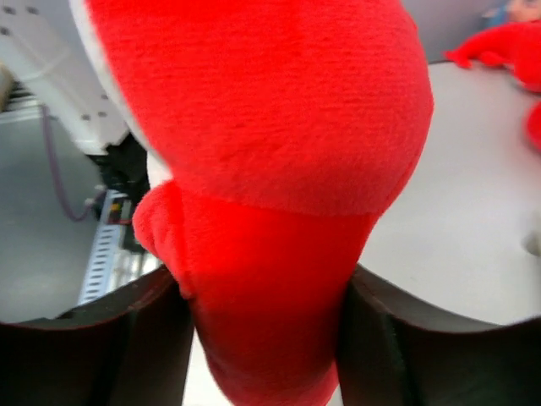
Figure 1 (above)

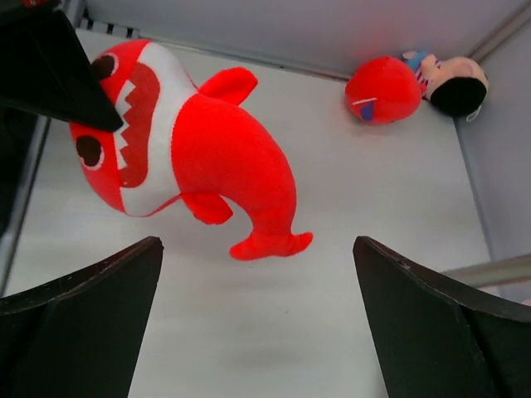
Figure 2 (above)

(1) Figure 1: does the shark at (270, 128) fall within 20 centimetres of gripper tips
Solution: Yes.
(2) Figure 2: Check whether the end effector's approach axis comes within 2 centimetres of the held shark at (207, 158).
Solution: No.
